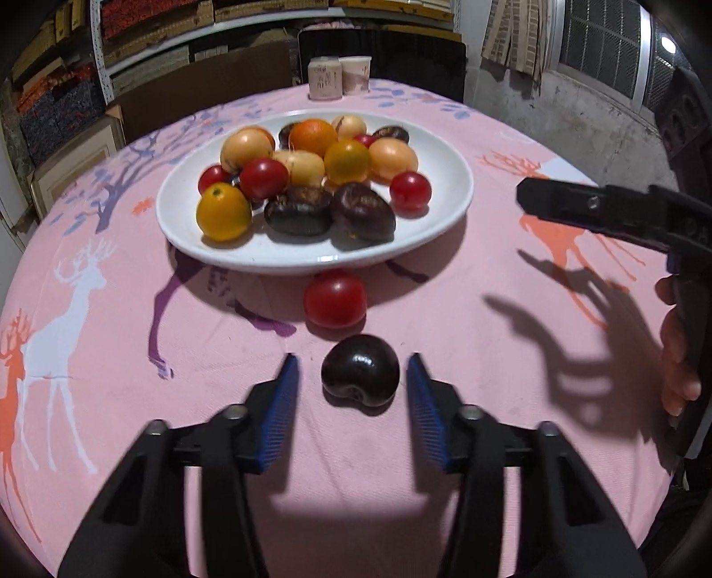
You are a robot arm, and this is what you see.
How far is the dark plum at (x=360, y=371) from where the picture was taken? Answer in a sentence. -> That's 10.3 centimetres.
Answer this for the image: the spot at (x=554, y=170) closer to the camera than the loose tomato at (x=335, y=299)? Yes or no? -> no
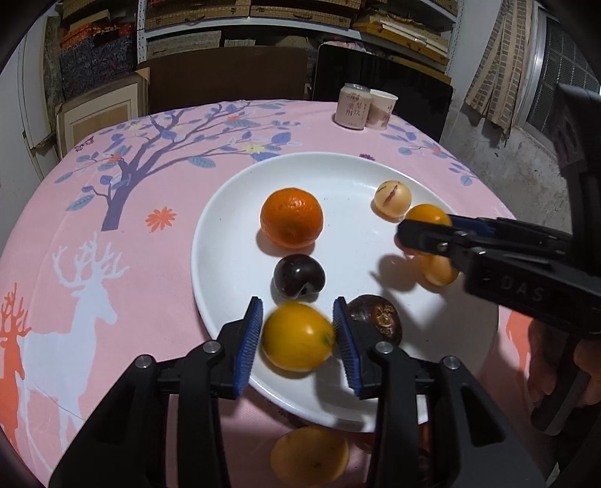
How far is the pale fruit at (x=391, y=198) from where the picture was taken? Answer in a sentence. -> That's 20.9 centimetres.
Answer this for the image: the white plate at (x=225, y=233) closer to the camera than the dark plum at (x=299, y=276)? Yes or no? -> no
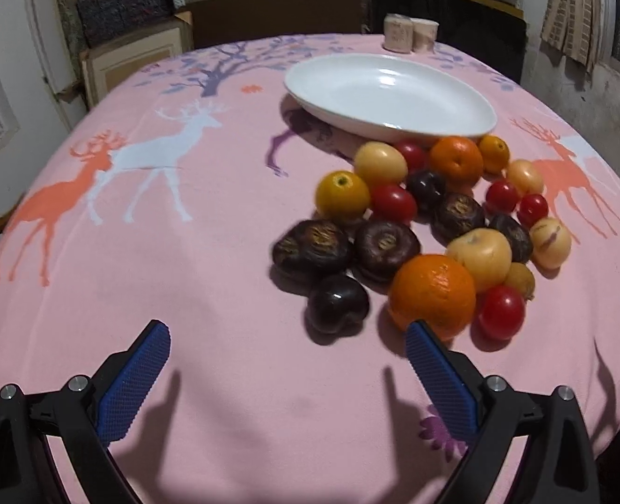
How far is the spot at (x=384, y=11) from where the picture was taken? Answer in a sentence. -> That's 96.8 centimetres.
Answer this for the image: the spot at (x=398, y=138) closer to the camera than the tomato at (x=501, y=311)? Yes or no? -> no
